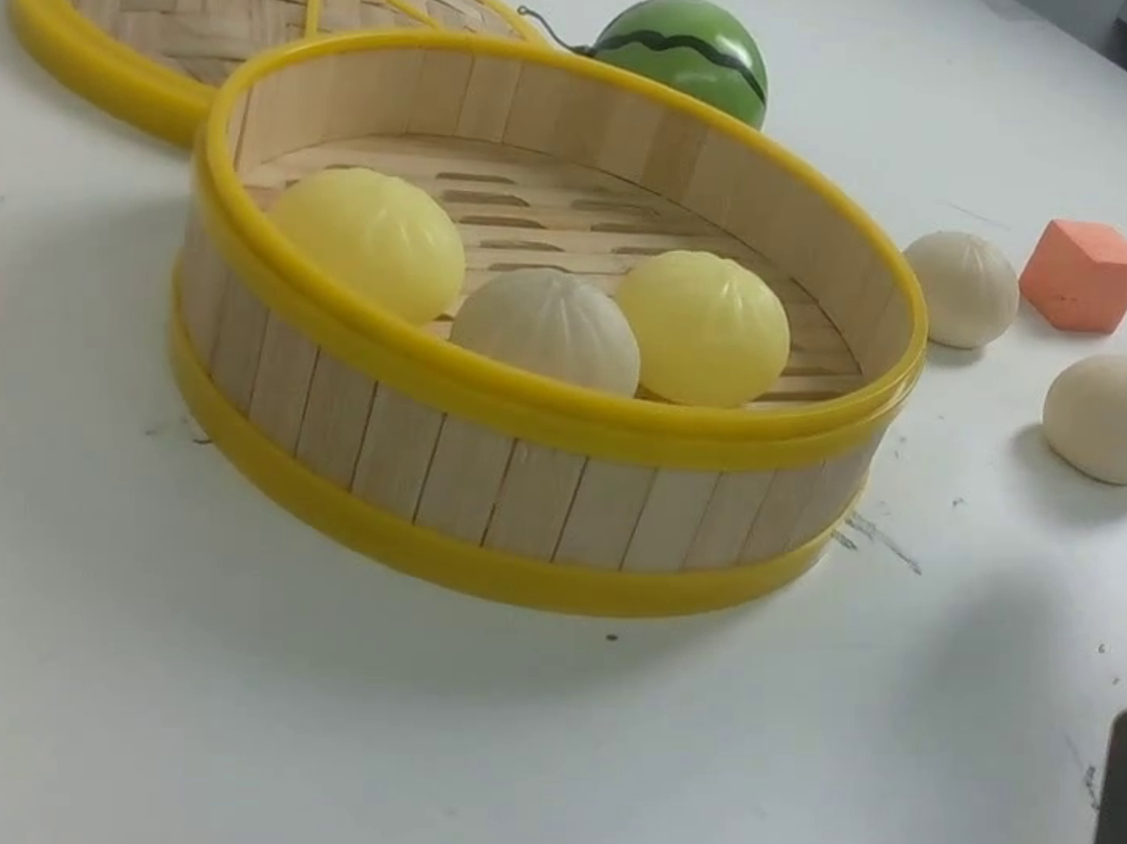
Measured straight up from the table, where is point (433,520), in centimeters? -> 1.8
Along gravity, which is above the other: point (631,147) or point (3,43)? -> point (631,147)
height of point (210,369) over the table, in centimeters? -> 1.7
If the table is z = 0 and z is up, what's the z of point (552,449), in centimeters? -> 5.0
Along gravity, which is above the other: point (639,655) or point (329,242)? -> point (329,242)
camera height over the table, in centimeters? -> 25.0
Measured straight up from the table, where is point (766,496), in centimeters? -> 3.9
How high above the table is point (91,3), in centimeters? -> 2.4
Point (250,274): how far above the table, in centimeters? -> 5.6
